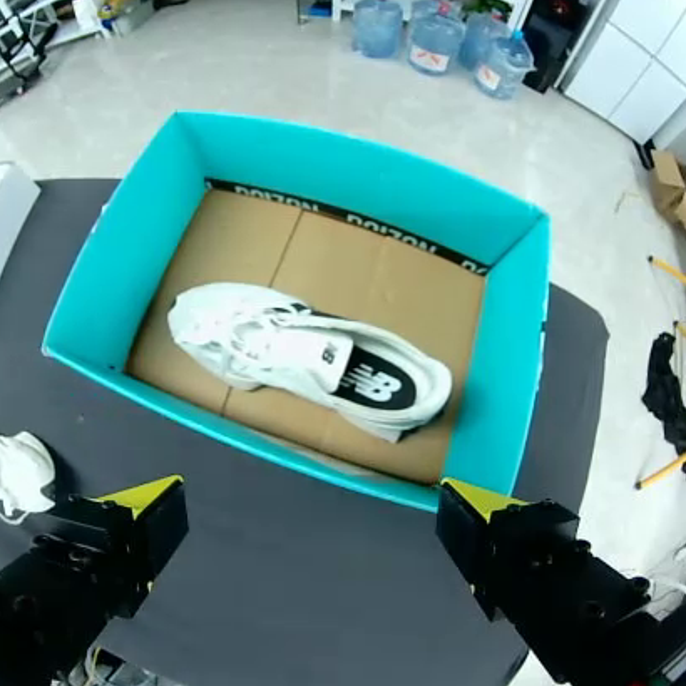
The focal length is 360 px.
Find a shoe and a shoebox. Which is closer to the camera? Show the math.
Shoe: at (253, 337), depth: about 30.4 cm
Shoebox: at (387, 240), depth: about 41.8 cm
Depths: 30.4 < 41.8
Answer: shoe
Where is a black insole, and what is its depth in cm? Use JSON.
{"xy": [372, 382], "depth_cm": 34.1}
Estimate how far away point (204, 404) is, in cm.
38.4
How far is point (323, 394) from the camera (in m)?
0.291
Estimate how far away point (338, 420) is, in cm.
38.1
